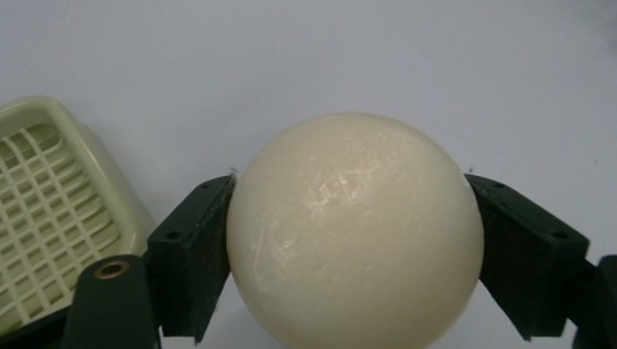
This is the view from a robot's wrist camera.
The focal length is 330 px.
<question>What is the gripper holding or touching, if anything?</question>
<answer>It is holding a round, cream-white object that looks like a ball.</answer>
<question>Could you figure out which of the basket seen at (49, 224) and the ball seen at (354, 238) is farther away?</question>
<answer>basket</answer>
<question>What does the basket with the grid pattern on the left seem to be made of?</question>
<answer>Pale plastic</answer>
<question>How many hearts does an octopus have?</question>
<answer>Three hearts</answer>
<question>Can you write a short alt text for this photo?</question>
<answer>A black gripper holds a cream-white ball above a pale surface, with part of a light-coloured basket at the left.</answer>
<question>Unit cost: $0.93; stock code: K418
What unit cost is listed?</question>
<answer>The listed unit cost is $0.93.</answer>
